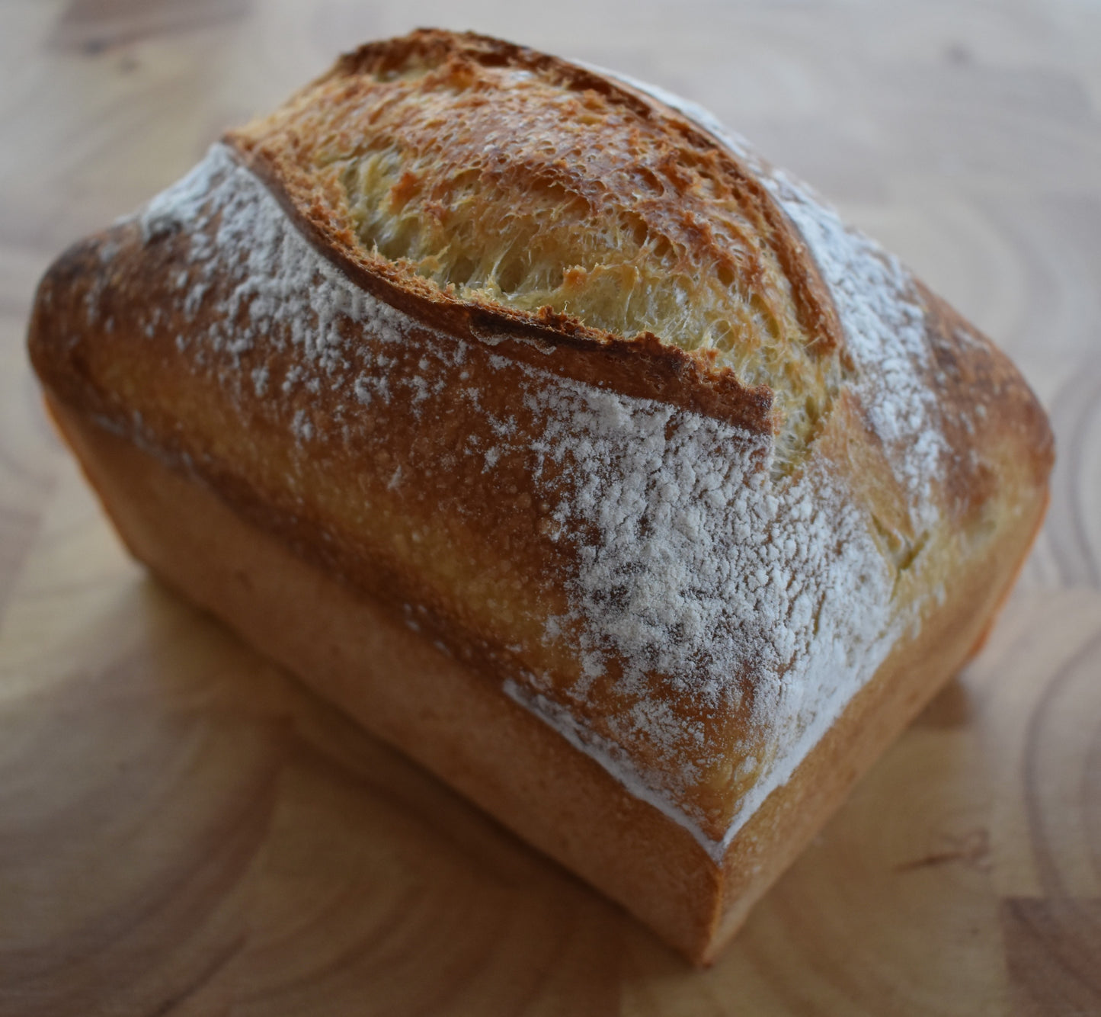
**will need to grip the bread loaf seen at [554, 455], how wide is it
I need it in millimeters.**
132 millimeters

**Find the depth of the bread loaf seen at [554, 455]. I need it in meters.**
0.297 meters

